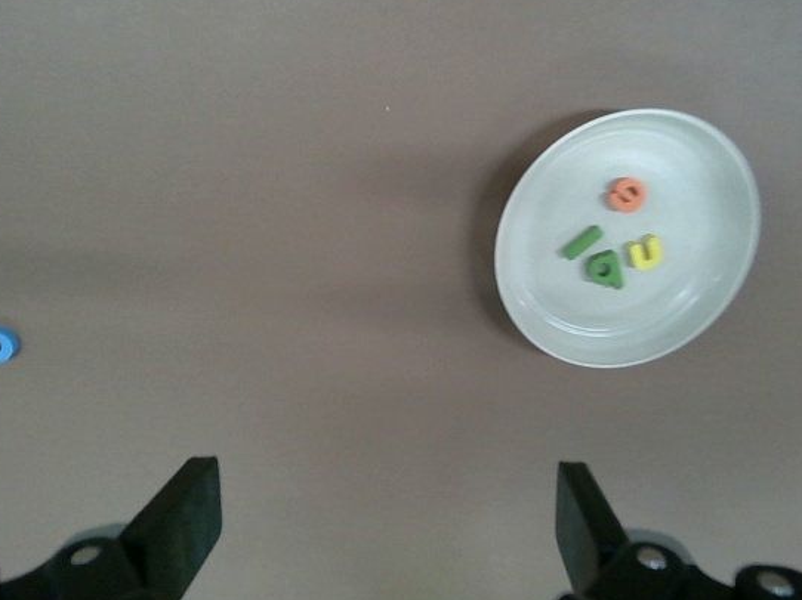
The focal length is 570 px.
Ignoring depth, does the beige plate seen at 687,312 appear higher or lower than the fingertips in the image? The beige plate seen at 687,312 is higher in the image.
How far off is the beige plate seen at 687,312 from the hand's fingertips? The fingertips are 36.0 centimeters from the beige plate seen at 687,312.
